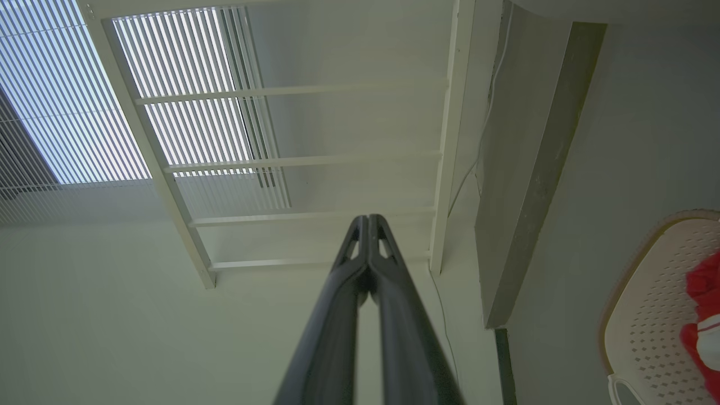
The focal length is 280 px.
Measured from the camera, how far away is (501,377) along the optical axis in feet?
3.097

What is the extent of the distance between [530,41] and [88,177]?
1.646 meters

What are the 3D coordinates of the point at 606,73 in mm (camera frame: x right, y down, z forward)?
(484, -248, 517)

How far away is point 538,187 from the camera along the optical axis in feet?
2.242

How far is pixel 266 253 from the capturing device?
105.0 centimetres

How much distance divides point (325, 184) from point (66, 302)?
1158 mm

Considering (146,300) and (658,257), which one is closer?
(658,257)

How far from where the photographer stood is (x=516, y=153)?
0.731 meters

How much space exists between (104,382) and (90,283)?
0.383 meters

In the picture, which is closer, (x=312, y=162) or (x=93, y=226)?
(x=312, y=162)

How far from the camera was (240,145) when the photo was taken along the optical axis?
0.924 metres

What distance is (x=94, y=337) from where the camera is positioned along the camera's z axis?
3.319ft

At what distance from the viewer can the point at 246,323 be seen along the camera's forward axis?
1.011 meters

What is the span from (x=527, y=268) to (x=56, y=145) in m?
1.783

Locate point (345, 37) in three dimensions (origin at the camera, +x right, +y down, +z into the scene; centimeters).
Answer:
(-4.1, -50.2, 84.3)

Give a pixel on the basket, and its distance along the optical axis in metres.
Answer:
[647, 304], 0.364 metres

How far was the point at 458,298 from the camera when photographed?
39.54 inches
